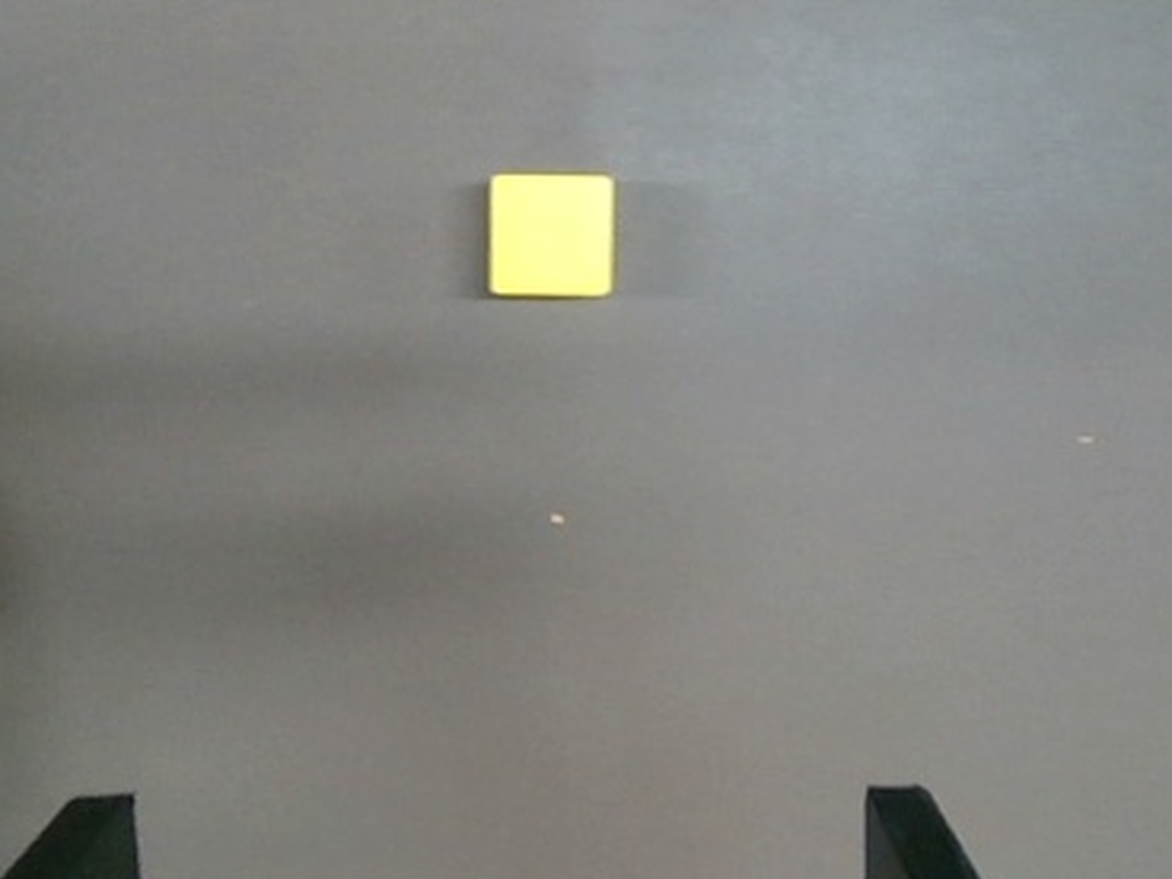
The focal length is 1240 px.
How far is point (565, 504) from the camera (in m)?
0.575
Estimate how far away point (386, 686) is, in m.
0.587
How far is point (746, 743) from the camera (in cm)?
58.6
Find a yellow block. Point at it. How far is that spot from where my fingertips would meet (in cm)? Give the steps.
Where the fingertips would meet: pixel (503, 813), depth ≈ 16.4 cm
Yellow block: pixel (552, 218), depth ≈ 51.0 cm
Ahead = object depth − fingertip depth = 51.0 − 16.4 = 34.6 cm
Right of the fingertips ≈ -0.2 cm
Down from the fingertips ≈ -12.0 cm
Total distance = √(ahead² + right² + down²) = √(34.6² + (-0.2)² + (-12.0)²) = 36.6 cm
